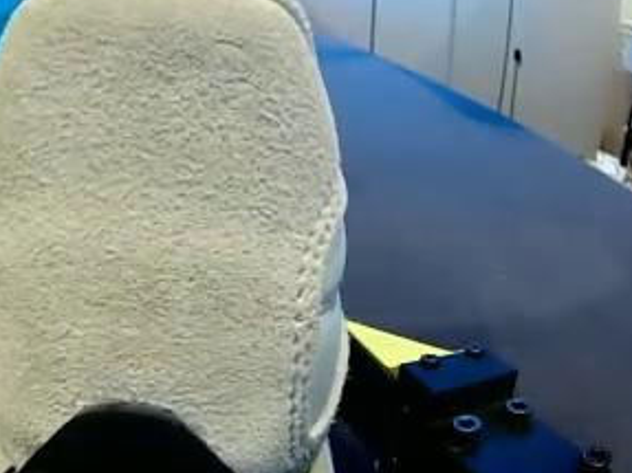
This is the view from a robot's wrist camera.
Tell me the distance between the camera and the point at (540, 254). Tell me briefly.
Answer:
About 0.247 metres.
Depth-wise, which is further back, the point at (463, 1) or the point at (448, 161)? Tell me briefly.
Answer:
Looks like the point at (463, 1).
distance from camera to the point at (485, 335)? Answer in a sentence.
Answer:
It's 0.186 metres away.
